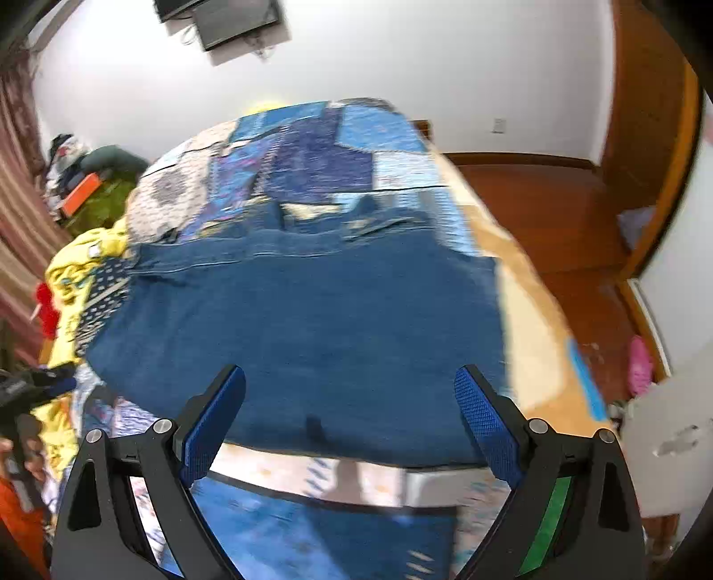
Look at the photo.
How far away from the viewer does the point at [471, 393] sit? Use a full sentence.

The estimated depth of the point at [471, 393] from the camera is 0.095m.

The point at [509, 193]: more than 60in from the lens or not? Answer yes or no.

No.

